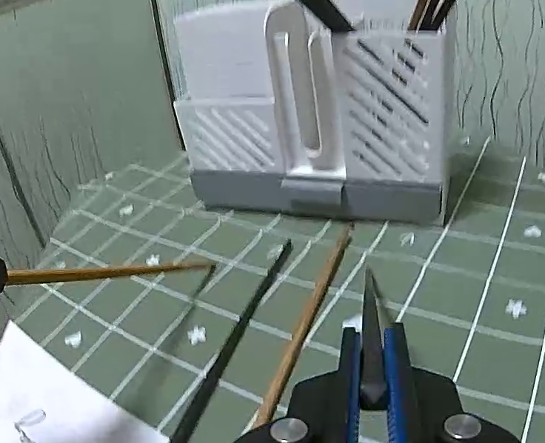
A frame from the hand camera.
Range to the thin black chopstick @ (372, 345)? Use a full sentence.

From where the picture was taken, the thin black chopstick @ (372, 345) is about 4.6 in away.

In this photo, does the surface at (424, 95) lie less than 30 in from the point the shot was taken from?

Yes

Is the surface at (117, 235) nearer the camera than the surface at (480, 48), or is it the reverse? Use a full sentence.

For the surface at (117, 235) versus the surface at (480, 48), closer to the camera is the surface at (117, 235).

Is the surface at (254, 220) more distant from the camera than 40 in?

No

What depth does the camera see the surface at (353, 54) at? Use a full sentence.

In this image, the depth of the surface at (353, 54) is roughly 12.2 in.

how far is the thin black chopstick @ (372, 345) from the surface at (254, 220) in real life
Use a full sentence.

The estimated distance from the thin black chopstick @ (372, 345) to the surface at (254, 220) is 12.1 in.

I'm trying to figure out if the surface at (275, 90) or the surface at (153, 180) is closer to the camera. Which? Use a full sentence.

Between the surface at (153, 180) and the surface at (275, 90), the nearer to the camera turns out to be the surface at (275, 90).

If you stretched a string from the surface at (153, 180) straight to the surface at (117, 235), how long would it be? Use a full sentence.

From the surface at (153, 180) to the surface at (117, 235) it is 4.2 in.

